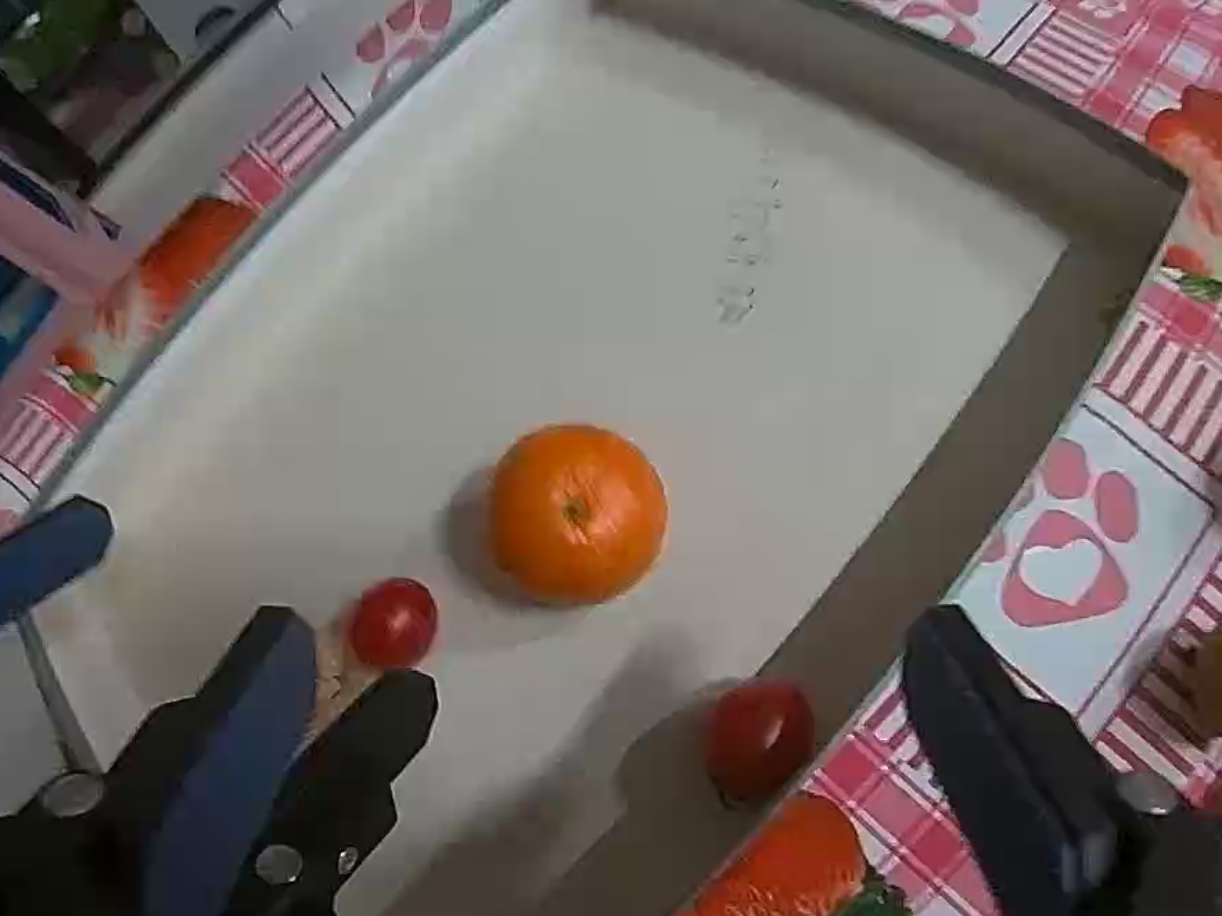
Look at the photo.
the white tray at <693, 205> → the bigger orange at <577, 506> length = 10.0 centimetres
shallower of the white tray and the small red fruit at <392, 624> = the small red fruit
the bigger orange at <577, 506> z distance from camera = 17.3 centimetres
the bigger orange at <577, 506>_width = 3.8 centimetres
